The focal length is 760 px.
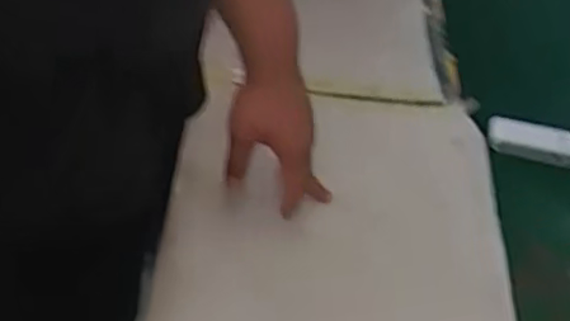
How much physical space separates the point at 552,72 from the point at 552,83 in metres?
0.02

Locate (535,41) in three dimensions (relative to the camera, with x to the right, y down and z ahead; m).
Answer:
(0.455, -0.217, 1.384)

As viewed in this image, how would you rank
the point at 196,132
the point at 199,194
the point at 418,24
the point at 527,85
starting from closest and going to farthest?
the point at 199,194 → the point at 196,132 → the point at 418,24 → the point at 527,85

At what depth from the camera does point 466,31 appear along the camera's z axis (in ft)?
4.78

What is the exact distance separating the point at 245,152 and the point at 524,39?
847mm

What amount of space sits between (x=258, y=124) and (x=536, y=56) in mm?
827

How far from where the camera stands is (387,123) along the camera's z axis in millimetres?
906

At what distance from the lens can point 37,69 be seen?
0.44 metres

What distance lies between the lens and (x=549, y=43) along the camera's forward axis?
1362mm

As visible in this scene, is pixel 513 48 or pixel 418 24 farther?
pixel 513 48

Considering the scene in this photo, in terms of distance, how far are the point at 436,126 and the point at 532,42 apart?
57.8 cm

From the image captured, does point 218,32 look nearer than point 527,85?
Yes

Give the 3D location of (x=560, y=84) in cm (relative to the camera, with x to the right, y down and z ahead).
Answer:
(47.1, -13.0, 130.2)

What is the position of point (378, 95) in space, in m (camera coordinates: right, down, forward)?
(0.121, -0.084, 0.978)

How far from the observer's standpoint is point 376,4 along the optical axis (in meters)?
1.17

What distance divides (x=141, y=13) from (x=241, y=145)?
0.27 m

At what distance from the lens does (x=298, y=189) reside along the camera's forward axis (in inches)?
30.07

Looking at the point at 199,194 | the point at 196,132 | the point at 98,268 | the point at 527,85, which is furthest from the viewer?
the point at 527,85

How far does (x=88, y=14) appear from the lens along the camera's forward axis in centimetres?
43.6

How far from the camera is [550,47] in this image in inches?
53.51

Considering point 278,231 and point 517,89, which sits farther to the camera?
point 517,89

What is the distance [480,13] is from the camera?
1.48 metres

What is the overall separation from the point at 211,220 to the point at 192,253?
4.1 centimetres
